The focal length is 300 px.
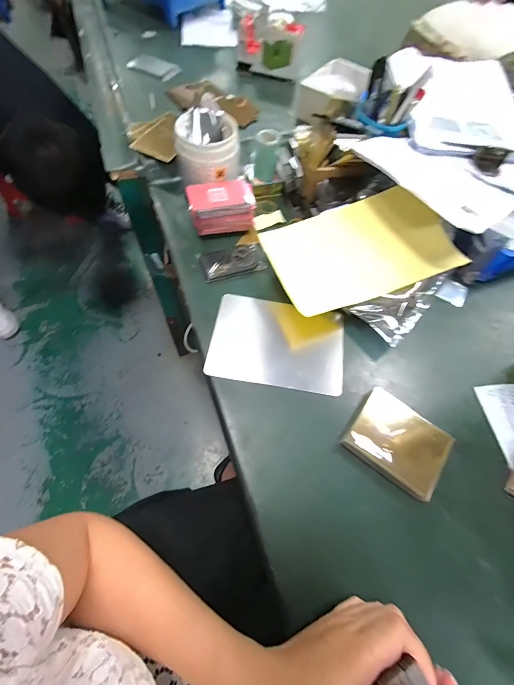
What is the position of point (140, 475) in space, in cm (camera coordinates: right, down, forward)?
(-38.7, 43.9, 98.2)

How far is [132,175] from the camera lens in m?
0.530

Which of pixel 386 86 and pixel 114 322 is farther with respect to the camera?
pixel 114 322

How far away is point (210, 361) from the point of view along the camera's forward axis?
0.389 metres

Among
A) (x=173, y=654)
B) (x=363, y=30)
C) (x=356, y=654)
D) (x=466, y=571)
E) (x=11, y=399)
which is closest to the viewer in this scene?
(x=356, y=654)

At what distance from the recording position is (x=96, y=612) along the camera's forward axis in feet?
0.792

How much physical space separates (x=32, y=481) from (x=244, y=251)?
3.424 ft

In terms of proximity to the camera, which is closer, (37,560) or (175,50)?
(37,560)

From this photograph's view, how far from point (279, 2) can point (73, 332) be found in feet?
4.270

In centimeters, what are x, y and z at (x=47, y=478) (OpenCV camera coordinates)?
(-68.2, 44.1, 96.6)

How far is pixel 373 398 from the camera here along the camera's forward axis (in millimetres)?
363

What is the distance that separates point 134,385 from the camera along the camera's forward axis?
1139 mm

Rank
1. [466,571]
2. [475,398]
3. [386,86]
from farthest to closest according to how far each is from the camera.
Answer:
[386,86] > [475,398] > [466,571]

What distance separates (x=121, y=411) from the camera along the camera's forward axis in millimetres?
1099

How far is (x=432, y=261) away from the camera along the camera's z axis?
0.436m

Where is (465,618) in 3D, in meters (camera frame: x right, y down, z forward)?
(0.214, 0.284, 0.305)

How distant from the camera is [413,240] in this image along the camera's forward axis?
0.447m

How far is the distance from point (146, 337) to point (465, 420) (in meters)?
1.124

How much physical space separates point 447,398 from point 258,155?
0.465 metres

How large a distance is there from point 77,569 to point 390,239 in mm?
537

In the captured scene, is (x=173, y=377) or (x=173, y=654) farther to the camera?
(x=173, y=377)

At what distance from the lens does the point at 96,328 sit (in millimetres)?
1232

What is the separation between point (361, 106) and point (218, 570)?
0.749 meters
